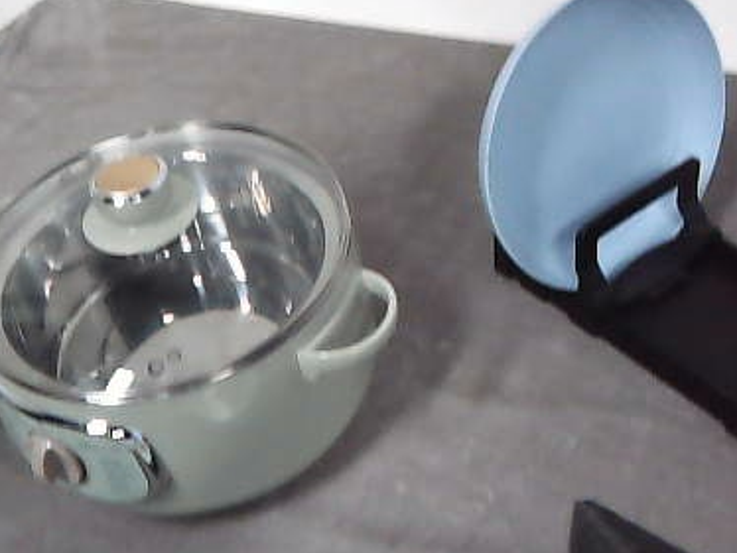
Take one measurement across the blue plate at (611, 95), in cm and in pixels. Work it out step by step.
True size ~ 19.1 cm
Edges: (487, 210), (712, 37)
Size in the image = sqrt((712 - 487)**2 + (210 - 37)**2) = 284 px
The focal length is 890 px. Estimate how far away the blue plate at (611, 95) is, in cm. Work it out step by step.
Distance from the camera = focal length * true size / size in the image = 890 * 19.1 / 284 = 59.9 cm
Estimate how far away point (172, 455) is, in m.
0.490
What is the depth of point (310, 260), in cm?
57.7
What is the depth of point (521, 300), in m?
0.632
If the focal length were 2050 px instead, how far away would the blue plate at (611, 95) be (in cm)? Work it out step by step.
Distance from the camera = focal length * true size / size in the image = 2050 * 19.1 / 284 = 137.9 cm
